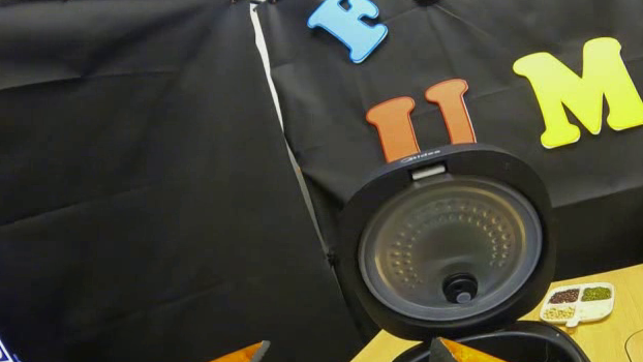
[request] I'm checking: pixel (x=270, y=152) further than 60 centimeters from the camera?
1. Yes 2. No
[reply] 1
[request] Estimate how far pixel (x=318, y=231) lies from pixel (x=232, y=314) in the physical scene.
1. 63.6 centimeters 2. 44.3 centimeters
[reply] 2
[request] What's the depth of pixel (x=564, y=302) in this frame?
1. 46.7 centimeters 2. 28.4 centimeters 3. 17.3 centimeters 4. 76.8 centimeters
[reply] 1
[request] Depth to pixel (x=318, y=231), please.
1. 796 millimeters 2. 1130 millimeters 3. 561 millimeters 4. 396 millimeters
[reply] 2
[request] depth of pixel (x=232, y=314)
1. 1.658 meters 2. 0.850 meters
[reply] 2
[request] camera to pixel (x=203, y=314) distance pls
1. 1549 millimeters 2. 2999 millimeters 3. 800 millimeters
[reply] 3
